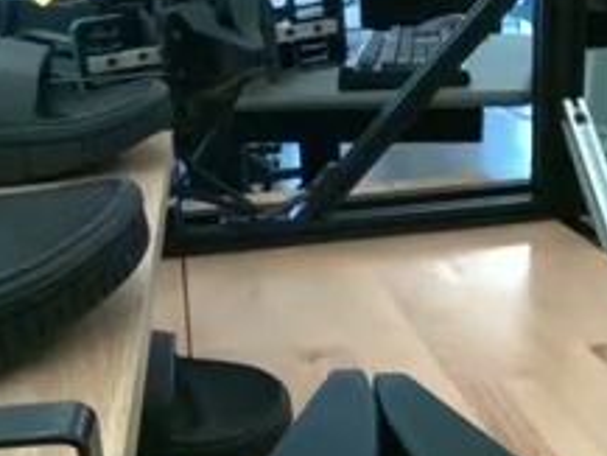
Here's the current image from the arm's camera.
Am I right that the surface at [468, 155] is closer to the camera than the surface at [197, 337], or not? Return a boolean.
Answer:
False
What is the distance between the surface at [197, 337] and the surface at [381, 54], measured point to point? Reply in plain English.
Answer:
About 66.1 cm apart.
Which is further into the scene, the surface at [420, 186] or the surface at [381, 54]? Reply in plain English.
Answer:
The surface at [381, 54], it's more distant.
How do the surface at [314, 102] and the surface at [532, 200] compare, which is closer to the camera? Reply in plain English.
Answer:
The closer one is the surface at [532, 200].
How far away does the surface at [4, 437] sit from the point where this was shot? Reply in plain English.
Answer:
The depth is 19.5 cm.
